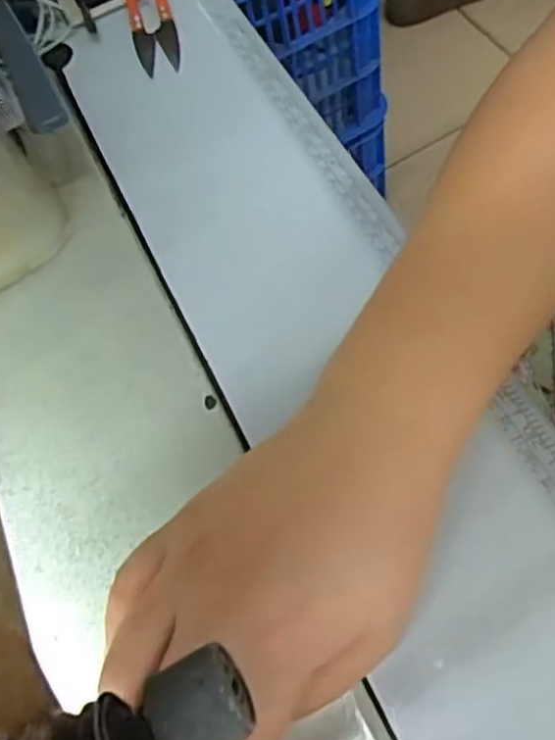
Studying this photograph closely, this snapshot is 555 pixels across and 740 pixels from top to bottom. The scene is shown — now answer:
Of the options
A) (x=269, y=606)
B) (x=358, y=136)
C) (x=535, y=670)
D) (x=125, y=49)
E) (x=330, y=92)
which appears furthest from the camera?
(x=358, y=136)

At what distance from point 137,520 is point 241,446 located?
5.2 centimetres

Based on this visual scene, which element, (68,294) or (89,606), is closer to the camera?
(89,606)

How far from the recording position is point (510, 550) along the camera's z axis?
10.62 inches

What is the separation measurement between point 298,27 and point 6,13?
0.423 meters

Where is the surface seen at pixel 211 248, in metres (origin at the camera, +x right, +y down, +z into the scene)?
(-0.032, -0.061, 0.339)

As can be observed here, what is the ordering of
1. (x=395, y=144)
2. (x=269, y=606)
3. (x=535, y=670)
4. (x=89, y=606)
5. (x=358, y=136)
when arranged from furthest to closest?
1. (x=395, y=144)
2. (x=358, y=136)
3. (x=89, y=606)
4. (x=535, y=670)
5. (x=269, y=606)

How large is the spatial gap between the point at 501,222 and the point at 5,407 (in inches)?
9.26

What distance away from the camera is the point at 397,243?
338 millimetres

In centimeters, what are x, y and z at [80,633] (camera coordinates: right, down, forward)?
(-7.6, 10.1, 28.7)

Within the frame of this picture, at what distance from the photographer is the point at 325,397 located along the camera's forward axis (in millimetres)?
243

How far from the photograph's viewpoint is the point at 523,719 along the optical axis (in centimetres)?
25.1

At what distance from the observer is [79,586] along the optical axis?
29.4cm

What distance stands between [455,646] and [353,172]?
0.236 m

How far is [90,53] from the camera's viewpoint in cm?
40.1

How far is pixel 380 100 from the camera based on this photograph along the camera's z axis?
2.830ft

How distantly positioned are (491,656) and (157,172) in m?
0.276

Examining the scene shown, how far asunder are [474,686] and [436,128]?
1.075 m

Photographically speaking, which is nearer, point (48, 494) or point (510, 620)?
point (510, 620)

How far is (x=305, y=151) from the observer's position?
36.4cm

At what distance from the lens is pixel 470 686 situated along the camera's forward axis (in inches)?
10.16

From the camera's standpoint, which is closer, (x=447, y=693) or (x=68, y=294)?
(x=447, y=693)

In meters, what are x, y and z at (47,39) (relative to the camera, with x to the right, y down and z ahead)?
(-0.141, -0.204, 0.416)
